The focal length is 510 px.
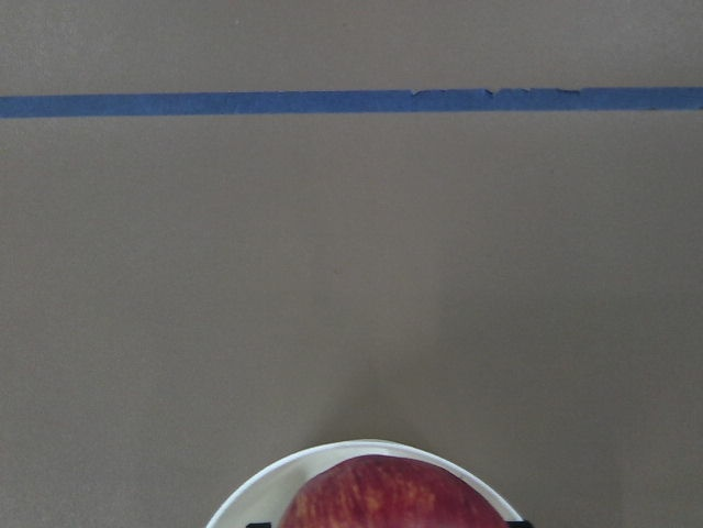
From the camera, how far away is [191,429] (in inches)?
8.26

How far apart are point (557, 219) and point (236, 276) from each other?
0.440ft

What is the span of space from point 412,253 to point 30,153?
0.171 meters

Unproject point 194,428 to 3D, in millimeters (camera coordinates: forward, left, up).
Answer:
(210, 64, -66)

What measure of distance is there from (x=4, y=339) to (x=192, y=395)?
0.085m

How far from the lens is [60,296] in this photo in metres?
0.216

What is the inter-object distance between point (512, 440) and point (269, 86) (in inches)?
6.96

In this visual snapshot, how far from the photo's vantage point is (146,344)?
0.213 metres

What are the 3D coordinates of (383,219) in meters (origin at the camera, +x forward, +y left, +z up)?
(0.212, -0.013, 0.020)

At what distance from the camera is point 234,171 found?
0.709ft

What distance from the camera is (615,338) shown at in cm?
20.4

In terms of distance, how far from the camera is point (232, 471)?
0.681 ft

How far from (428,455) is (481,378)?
41 mm

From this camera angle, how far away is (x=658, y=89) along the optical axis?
0.210m

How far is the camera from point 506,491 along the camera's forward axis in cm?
20.1

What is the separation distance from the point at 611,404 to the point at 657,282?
5.2cm

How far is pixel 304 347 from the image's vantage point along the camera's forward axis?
8.25 inches

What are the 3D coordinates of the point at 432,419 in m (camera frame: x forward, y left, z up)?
(0.205, -0.032, -0.061)
